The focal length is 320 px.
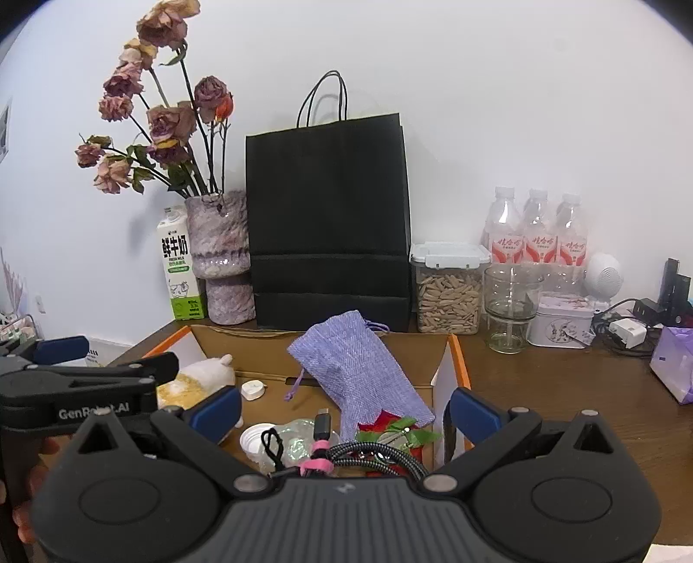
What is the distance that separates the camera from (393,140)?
38.4 centimetres

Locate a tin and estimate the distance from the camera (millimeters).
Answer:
[563,320], 396 millimeters

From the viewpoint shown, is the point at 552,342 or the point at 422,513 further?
the point at 552,342

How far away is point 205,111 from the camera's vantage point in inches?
14.61

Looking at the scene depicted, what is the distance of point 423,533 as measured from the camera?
0.042m

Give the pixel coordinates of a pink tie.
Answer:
[318, 466]

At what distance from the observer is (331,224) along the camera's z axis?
18.10 inches

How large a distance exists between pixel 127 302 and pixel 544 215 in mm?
1050

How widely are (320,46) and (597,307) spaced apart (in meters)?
0.680

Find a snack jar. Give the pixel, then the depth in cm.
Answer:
[448,287], 45.1 cm

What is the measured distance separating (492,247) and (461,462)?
46.8cm

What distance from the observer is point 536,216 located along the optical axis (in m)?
0.447

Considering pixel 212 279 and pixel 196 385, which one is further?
pixel 212 279

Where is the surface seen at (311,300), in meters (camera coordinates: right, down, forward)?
(-0.056, -0.019, 0.507)

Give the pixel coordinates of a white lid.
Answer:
(256, 438)

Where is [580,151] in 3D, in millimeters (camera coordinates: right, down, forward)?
(409, -283, 401)

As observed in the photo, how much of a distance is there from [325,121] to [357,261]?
0.273 metres

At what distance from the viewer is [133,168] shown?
0.437m

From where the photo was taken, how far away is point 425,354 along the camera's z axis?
0.339 metres

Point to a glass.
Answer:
[511, 307]

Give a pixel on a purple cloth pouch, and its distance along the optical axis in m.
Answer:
(355, 368), 0.290 m

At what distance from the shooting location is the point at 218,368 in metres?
0.340

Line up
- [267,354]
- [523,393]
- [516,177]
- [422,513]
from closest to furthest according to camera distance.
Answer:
[422,513]
[523,393]
[267,354]
[516,177]
